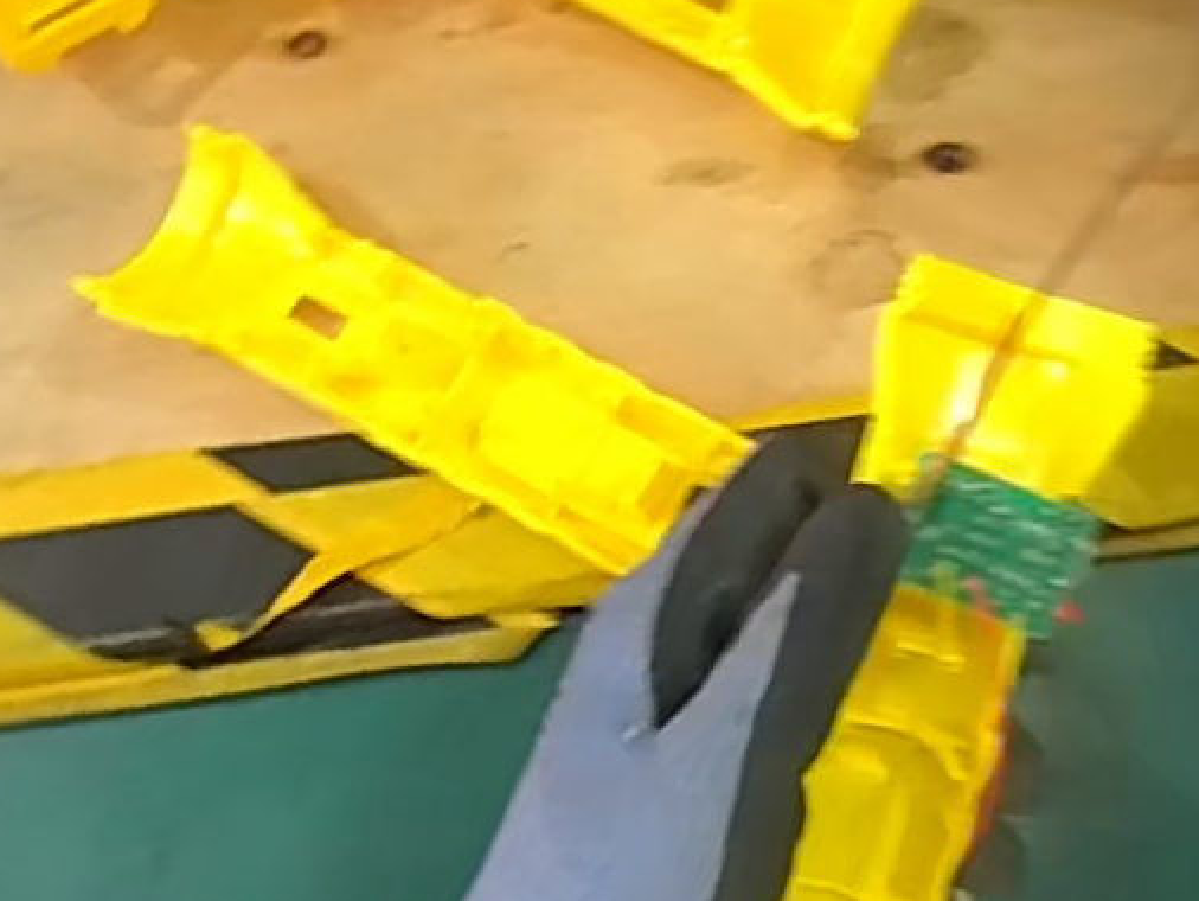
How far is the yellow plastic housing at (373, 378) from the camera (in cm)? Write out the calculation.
Edge pixels: (161, 218), (670, 524)
Actual span ≈ 14.5 cm
Apparent span = √((670 - 161)² + (524 - 218)²) = 594 px
Focal length ≈ 1480 px
Depth = focal length × actual span / apparent span = 1480 × 14.5 / 594 = 36.1 cm
